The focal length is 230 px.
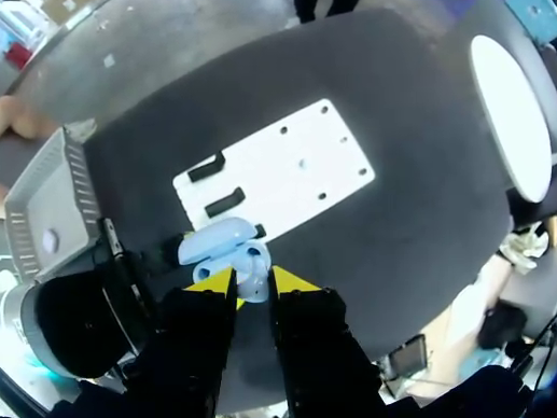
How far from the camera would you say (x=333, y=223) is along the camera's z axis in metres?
0.35

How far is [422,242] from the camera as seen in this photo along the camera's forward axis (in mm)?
355

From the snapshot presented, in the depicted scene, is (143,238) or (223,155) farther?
(143,238)

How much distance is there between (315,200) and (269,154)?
10.0 cm

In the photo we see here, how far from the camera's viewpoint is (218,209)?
32.3 cm

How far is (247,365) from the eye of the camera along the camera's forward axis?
1.104 feet

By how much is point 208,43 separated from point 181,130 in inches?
47.54

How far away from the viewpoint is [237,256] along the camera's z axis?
0.412 feet

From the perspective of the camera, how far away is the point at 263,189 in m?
0.35

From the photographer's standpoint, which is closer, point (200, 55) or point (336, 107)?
point (336, 107)

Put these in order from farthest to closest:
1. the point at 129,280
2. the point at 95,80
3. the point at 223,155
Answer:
the point at 95,80, the point at 223,155, the point at 129,280

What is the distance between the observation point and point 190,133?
0.35m

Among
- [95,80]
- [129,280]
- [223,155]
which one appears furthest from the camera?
[95,80]

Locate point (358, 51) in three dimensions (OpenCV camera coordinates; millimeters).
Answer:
(171, -315, 363)

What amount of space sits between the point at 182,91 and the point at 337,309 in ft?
1.39

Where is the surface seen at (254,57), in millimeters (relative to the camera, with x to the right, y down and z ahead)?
(-41, -283, 359)

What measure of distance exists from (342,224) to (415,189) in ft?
0.51

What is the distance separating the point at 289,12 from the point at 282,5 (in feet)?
0.30

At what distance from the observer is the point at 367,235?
353 mm

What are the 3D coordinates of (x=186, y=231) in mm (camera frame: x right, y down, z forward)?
(-146, 37, 345)

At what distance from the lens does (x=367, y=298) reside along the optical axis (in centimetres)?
35.0

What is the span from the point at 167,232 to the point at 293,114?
285mm

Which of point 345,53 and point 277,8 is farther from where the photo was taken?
point 277,8
